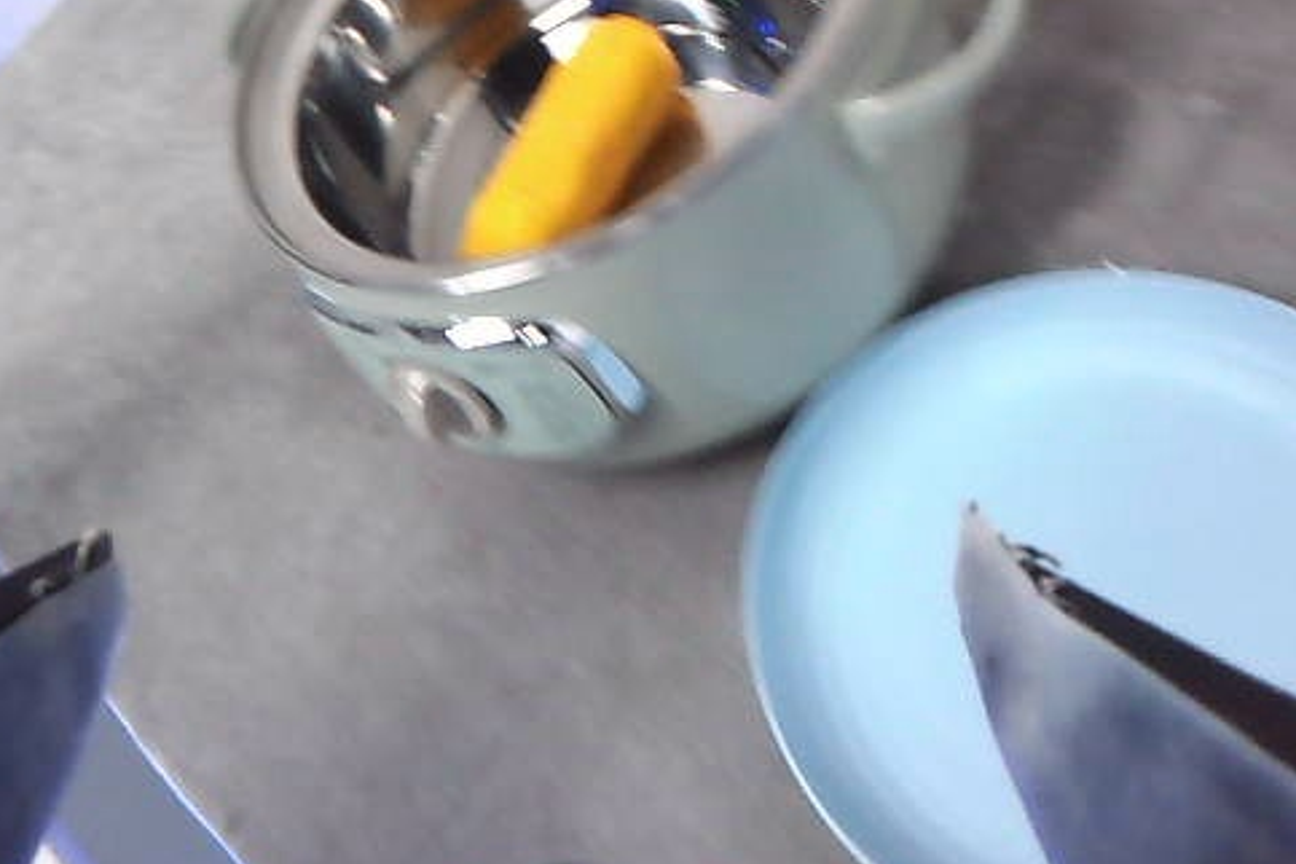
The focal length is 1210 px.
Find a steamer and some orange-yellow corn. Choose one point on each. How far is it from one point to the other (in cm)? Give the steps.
Steamer: at (744, 323), depth ≈ 36.7 cm
Orange-yellow corn: at (580, 135), depth ≈ 42.9 cm
Difference across the image ≈ 8.3 cm
Depth difference = 42.9 − 36.7 = 6.2 cm
Distance = √(difference across the image² + depth difference²) = √(8.3² + 6.2²) = 10.4 cm
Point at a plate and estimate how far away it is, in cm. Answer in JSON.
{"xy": [1066, 500], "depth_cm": 37.1}
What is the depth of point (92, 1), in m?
0.819
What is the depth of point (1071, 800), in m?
0.108
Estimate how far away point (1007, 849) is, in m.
0.332
